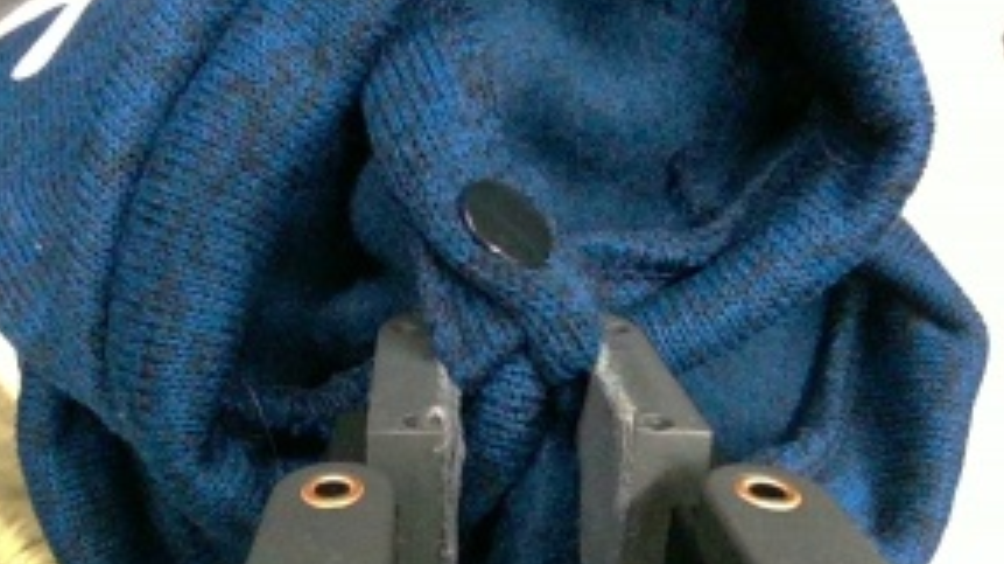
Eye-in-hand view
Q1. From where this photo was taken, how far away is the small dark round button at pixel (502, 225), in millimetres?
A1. ~90 mm

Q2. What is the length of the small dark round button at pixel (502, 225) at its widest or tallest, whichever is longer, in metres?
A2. ~0.012 m

